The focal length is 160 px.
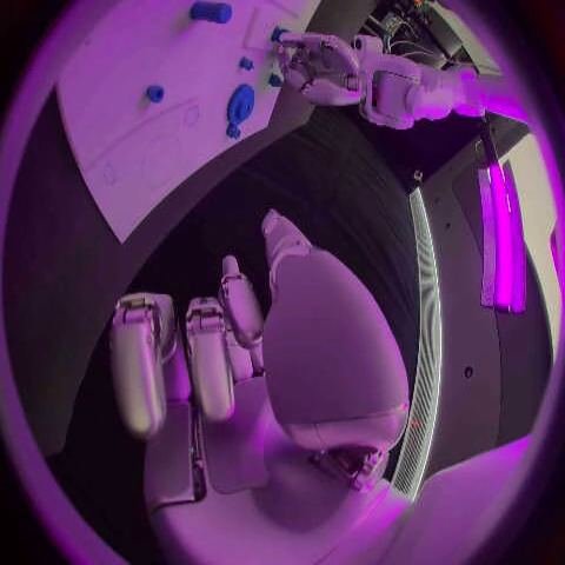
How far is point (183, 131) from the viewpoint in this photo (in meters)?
0.151

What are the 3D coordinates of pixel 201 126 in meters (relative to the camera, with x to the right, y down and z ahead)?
(-0.111, -0.183, 0.174)

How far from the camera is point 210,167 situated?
26.8 cm

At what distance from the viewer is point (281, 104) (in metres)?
0.328

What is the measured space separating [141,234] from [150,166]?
0.325 ft

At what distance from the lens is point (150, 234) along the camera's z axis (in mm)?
215

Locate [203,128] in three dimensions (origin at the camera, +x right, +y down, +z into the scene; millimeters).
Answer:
(-112, -184, 180)

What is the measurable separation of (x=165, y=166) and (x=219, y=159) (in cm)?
14.4

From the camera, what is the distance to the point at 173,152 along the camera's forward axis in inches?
6.32

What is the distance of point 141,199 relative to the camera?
0.154 metres

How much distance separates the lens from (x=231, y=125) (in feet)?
0.730

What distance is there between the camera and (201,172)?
0.254m

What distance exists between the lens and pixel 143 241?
207 mm

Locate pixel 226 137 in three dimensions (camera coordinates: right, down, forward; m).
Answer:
(-0.097, -0.220, 0.244)
